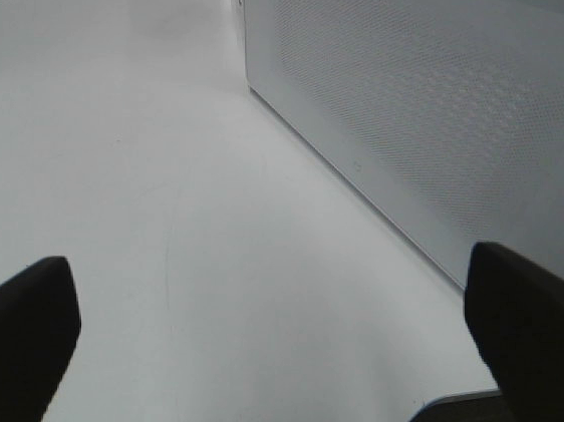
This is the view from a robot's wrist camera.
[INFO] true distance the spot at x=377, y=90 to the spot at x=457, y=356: 8 in
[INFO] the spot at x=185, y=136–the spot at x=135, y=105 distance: 3 in
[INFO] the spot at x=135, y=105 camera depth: 21 in
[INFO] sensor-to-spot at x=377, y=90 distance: 14 in
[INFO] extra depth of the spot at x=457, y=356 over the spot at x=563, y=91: 5 in
